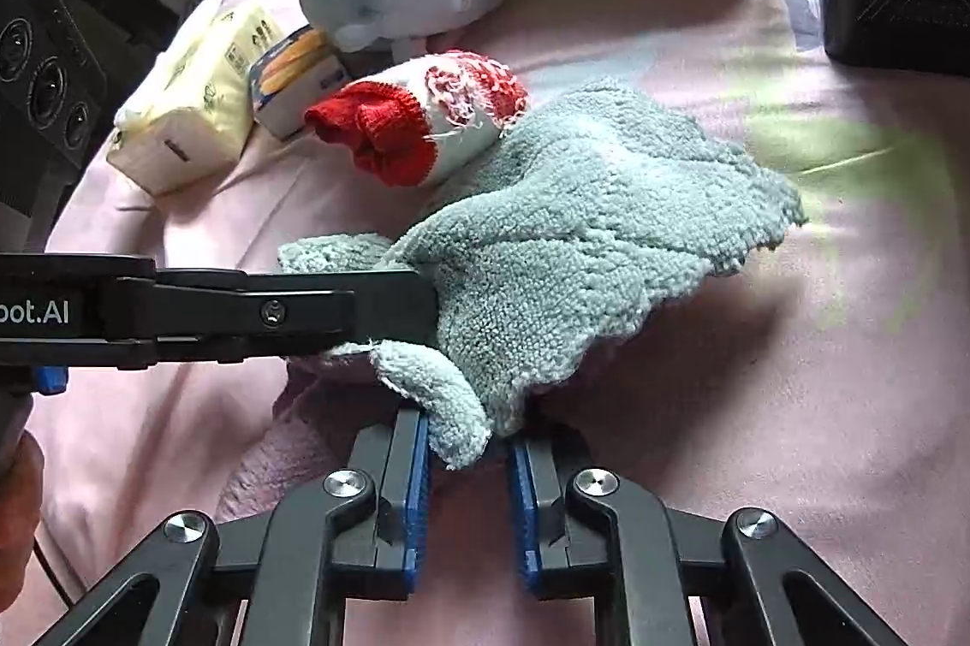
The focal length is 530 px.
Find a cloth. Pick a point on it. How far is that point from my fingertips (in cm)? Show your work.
Where the fingertips would meet: at (469, 392), depth ≈ 12.9 cm
Cloth: at (414, 122), depth ≈ 14.6 cm
Forward = object depth - fingertip depth = 14.6 - 12.9 = 1.7 cm
Right of the fingertips ≈ -1.5 cm
Down from the fingertips ≈ -7.1 cm
Straight-line distance = √(forward² + right² + down²) = √(1.7² + (-1.5)² + (-7.1)²) = 7.5 cm
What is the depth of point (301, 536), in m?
0.063
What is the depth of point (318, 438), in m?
0.120
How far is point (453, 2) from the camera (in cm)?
20.8
